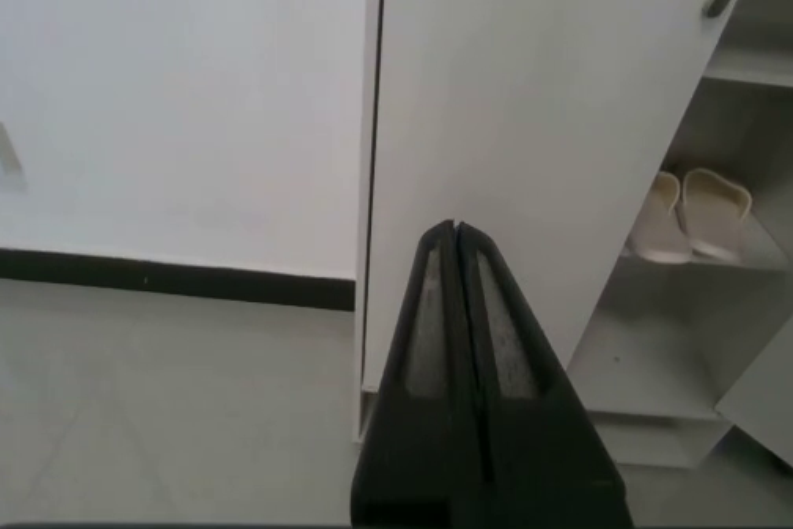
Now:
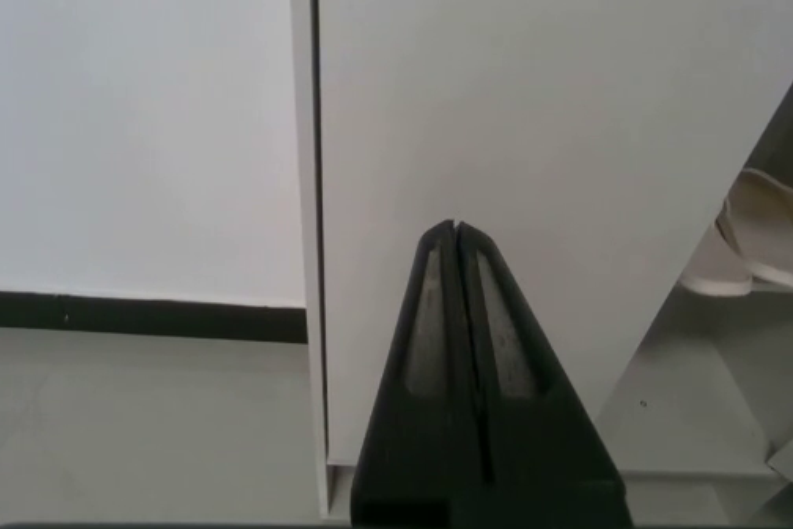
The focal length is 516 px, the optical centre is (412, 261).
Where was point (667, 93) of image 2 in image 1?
[608, 116]
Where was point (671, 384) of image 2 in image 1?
[642, 345]
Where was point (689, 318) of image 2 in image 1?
[663, 294]
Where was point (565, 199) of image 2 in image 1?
[543, 184]
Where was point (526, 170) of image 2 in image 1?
[517, 164]
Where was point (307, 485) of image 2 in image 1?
[342, 416]
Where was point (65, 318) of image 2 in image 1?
[144, 280]
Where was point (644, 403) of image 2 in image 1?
[618, 358]
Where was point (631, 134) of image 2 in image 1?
[586, 142]
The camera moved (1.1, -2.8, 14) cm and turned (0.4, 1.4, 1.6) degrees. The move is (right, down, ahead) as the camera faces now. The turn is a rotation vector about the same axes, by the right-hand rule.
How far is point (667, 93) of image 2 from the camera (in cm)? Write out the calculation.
In image 1: (608, 116)
Lens distortion: small
With the camera's turn undone = (608, 116) rotated by (-0.4, -1.4, -1.6) degrees = (589, 116)
Disparity in x = 589 - 667 = -78 px
Pixels from centre = 589 - 412 = 177 px
Depth = (focal length × move right - pixels from centre × move ahead) / disparity = (516 × 1.1 - 177 × 14) / (-78) = (567.6 - 2478) / (-78) = -1910.4 / (-78) = 24.5 cm
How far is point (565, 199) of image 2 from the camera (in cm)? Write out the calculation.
In image 1: (543, 184)
Lens distortion: small
With the camera's turn undone = (543, 184) rotated by (-0.4, -1.4, -1.6) degrees = (527, 185)
Disparity in x = 527 - 565 = -38 px
Pixels from centre = 527 - 412 = 115 px
Depth = (focal length × move right - pixels from centre × move ahead) / disparity = (516 × 1.1 - 115 × 14) / (-38) = (567.6 - 1610) / (-38) = -1042.4 / (-38) = 27.4 cm
